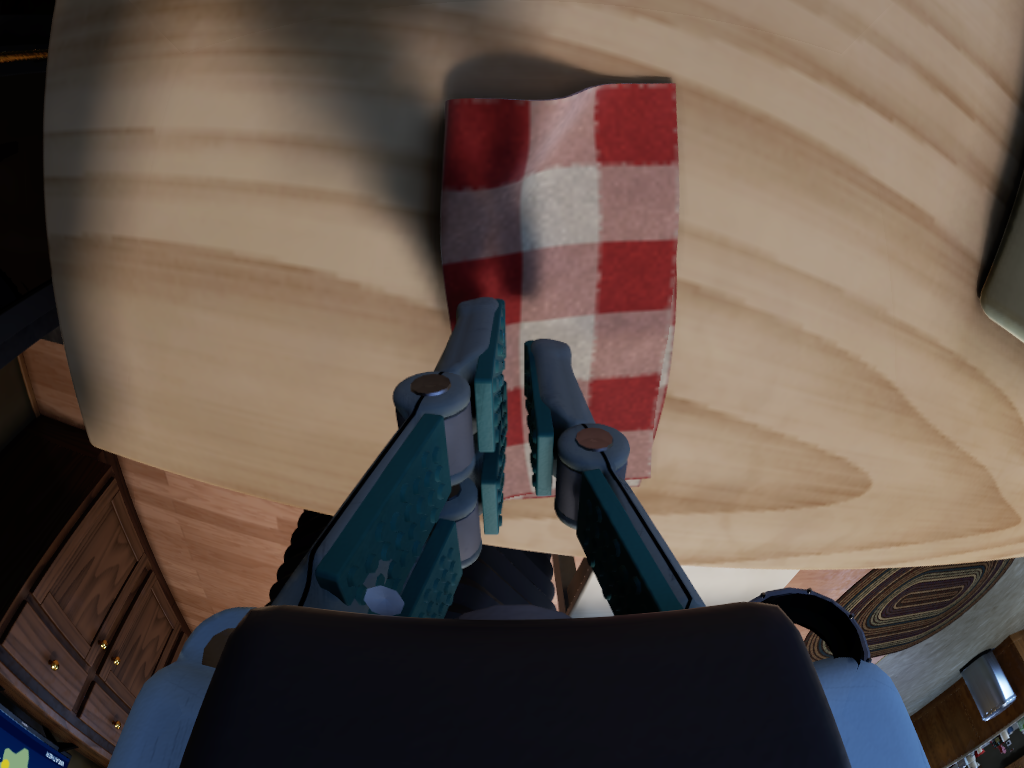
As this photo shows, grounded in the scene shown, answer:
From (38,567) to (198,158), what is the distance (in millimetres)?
1338

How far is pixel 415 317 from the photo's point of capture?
17.0 centimetres

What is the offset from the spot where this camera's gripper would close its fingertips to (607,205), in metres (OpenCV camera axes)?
(0.030, -0.061, 0.016)

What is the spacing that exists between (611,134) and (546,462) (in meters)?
0.10

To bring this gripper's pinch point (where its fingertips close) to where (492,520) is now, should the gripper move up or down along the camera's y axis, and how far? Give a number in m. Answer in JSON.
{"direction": "down", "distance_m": 0.030}

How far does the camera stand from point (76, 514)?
3.004ft

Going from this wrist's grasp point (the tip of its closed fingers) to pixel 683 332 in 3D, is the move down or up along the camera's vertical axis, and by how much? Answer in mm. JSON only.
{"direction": "up", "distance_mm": 22}

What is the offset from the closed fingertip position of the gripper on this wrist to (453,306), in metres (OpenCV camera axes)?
(-0.021, -0.029, 0.032)

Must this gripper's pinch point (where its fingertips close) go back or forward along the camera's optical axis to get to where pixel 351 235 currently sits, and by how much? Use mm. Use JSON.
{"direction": "forward", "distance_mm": 21}

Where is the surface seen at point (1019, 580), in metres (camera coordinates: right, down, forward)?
(3.706, 1.435, 1.951)

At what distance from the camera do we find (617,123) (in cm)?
13.4

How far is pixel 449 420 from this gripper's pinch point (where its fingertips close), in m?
0.05

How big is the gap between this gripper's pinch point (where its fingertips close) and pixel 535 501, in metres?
0.10

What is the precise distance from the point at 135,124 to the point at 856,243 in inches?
11.01

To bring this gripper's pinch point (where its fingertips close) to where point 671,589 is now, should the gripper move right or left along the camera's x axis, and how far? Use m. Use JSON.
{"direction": "right", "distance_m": 0.023}

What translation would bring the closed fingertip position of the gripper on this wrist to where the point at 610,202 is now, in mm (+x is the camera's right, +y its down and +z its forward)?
(31, -61, 15)

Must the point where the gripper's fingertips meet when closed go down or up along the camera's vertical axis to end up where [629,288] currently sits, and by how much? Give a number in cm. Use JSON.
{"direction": "up", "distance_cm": 3.6}

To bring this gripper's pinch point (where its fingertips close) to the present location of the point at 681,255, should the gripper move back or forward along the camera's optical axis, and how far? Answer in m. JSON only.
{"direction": "forward", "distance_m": 0.025}

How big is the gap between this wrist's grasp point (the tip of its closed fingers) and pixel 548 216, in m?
0.06

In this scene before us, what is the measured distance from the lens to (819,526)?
23.4cm
